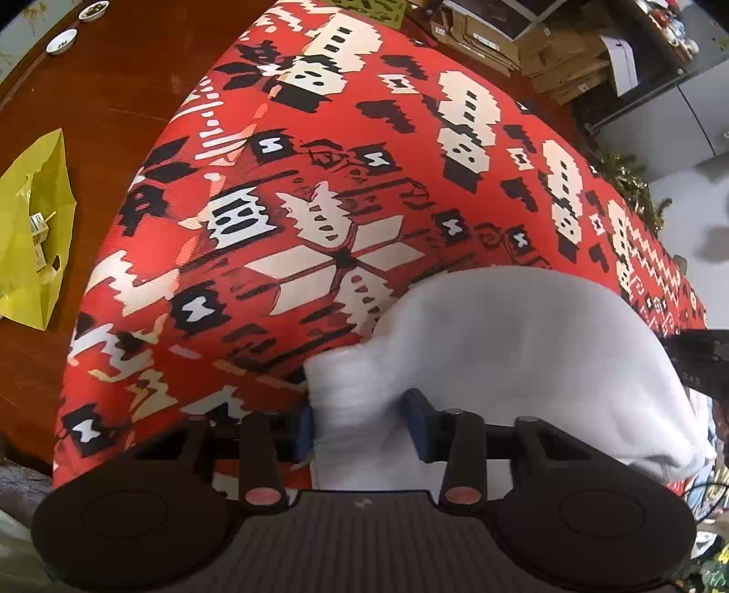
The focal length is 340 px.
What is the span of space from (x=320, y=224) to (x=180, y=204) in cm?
8.0

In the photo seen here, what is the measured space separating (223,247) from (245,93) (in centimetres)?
11.1

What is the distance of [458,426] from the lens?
95 mm

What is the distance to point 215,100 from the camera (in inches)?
6.60

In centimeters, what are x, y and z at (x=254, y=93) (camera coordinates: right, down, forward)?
(-7.3, -14.9, 17.8)

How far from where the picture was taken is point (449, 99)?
0.788 feet

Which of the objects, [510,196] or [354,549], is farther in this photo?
[510,196]

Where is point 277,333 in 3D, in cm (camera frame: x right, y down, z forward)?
(-4.5, 0.6, 16.8)

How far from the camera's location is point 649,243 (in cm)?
36.2

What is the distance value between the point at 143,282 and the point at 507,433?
173 millimetres

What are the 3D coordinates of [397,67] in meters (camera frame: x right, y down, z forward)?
(0.025, -0.210, 0.225)

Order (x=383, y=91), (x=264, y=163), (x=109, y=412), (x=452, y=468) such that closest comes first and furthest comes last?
(x=452, y=468)
(x=109, y=412)
(x=264, y=163)
(x=383, y=91)

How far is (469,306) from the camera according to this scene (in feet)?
0.554

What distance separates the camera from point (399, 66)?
0.226 metres

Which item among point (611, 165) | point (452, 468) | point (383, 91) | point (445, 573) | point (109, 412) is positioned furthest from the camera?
point (611, 165)

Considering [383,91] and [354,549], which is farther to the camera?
[383,91]

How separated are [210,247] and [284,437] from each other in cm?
11.1

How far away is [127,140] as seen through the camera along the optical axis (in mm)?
572

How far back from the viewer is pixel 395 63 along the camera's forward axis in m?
0.226

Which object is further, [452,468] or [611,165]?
[611,165]

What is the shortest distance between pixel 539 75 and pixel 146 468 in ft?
6.008

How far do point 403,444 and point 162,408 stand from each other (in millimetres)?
120

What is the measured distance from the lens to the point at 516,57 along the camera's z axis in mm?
1137
